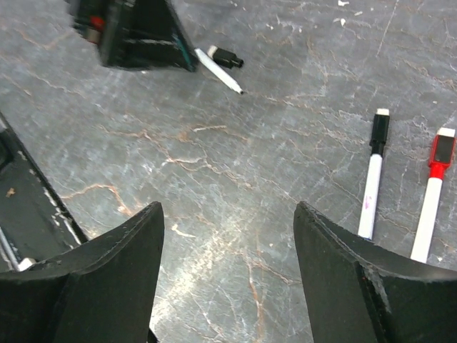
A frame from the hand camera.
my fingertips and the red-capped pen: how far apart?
18.2 cm.
